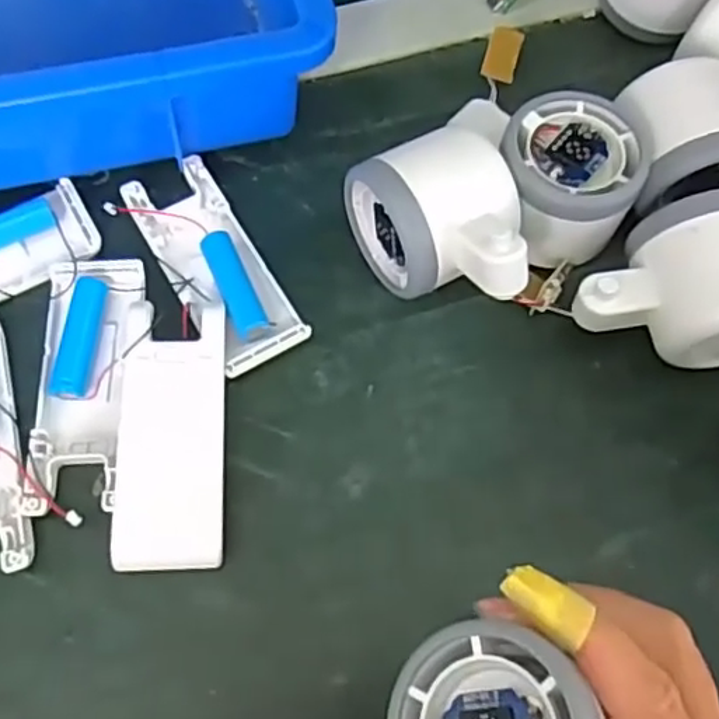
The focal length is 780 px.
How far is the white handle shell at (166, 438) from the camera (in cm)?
30.0
